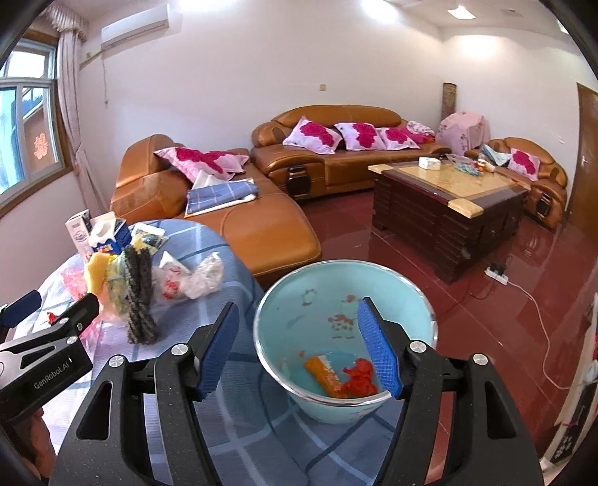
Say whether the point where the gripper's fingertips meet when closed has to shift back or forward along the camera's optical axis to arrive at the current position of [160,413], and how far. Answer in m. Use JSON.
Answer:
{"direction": "back", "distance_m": 0.086}

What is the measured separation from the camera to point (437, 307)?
93.6 centimetres

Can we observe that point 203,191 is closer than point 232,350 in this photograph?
No

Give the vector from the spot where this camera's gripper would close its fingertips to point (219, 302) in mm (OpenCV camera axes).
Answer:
(-97, 35, 144)

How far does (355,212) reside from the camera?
181.6cm

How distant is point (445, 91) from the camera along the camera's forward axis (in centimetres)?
287.2

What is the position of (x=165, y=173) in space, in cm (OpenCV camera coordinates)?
(-77.8, -42.8, 117.5)

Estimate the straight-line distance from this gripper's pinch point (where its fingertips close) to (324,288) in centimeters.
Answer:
24.4

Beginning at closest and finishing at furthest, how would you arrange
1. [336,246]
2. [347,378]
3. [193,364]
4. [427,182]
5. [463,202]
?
1. [193,364]
2. [347,378]
3. [463,202]
4. [427,182]
5. [336,246]

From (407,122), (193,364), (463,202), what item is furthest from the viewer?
(407,122)

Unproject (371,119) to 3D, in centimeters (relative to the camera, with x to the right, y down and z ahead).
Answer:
(91.1, -151.7, 239.3)

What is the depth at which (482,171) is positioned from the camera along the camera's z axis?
130.1 cm

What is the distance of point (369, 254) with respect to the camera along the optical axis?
135.5 centimetres

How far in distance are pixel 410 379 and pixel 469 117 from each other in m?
4.21

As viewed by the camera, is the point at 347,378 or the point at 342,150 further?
the point at 342,150

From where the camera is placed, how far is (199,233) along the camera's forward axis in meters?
0.43

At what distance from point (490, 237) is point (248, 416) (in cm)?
150.3

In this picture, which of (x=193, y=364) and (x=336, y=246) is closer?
(x=193, y=364)

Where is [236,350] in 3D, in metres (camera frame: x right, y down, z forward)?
(-0.067, 0.119, 0.238)

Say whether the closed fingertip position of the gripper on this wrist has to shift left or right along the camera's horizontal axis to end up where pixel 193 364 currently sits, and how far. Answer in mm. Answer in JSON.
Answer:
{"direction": "left", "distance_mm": 38}

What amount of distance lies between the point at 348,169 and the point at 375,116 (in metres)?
1.17

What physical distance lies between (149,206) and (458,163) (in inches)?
82.97

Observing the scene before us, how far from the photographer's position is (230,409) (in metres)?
0.18

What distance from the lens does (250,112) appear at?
2.27m

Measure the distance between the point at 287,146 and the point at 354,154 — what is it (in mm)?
620

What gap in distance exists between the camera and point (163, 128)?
198.7 cm

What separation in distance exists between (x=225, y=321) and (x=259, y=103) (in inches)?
107.62
